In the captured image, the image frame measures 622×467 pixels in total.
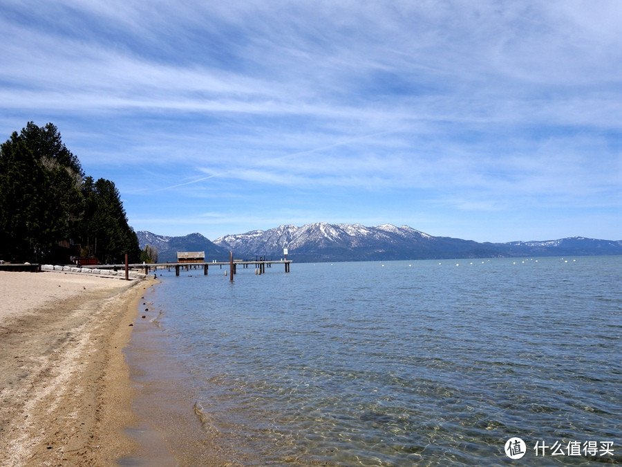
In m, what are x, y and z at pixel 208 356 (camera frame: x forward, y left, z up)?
(15.99, 3.93, -4.72)

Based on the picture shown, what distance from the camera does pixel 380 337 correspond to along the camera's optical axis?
64.1 ft

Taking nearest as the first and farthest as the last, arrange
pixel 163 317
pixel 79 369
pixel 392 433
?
pixel 392 433 < pixel 79 369 < pixel 163 317

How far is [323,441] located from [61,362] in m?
9.24

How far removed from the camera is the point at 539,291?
45656 mm

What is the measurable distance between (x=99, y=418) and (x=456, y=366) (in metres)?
10.8

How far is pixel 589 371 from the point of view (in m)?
13.3

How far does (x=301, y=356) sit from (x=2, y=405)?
9387mm

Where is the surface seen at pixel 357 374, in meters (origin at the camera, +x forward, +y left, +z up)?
(13.31, -1.49, -4.50)

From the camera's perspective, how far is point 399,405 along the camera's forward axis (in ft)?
34.5

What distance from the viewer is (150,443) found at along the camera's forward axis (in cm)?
797

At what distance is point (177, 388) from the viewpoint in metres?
11.9

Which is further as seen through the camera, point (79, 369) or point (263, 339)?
point (263, 339)

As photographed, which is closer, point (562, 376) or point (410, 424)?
point (410, 424)

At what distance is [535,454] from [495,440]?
755 mm

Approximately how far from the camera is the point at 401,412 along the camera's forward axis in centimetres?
1010

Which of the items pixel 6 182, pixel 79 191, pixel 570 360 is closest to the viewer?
pixel 570 360

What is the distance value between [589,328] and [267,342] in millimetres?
16268

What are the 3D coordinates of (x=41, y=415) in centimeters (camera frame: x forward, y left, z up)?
(863, 557, -376)

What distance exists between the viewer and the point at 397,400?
10859mm

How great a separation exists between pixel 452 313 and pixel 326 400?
19.5m

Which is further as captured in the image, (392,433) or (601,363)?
(601,363)

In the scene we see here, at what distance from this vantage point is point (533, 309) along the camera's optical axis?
2984 cm
